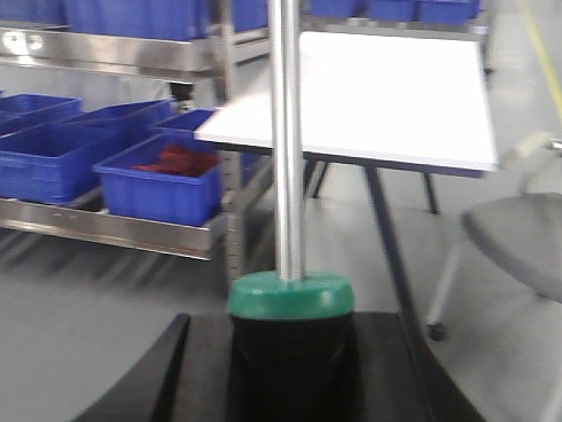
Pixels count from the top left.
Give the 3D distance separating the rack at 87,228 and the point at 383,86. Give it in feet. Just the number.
3.3
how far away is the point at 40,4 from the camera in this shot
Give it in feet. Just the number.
5.4
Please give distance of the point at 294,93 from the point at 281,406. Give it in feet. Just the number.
0.2
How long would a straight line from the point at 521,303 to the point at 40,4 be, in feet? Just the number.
5.8
